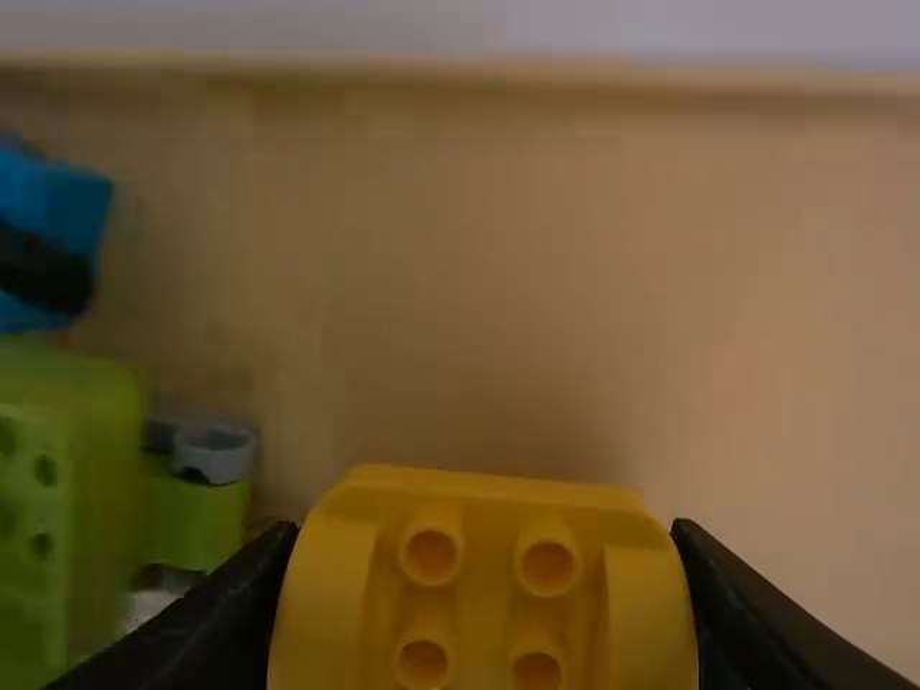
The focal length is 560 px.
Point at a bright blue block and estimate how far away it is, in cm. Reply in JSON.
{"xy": [65, 209], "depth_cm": 10.6}
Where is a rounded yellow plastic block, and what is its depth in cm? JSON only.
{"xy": [489, 575], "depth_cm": 7.5}
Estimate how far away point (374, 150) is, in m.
0.11
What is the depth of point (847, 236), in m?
0.10
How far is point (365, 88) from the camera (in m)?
0.11
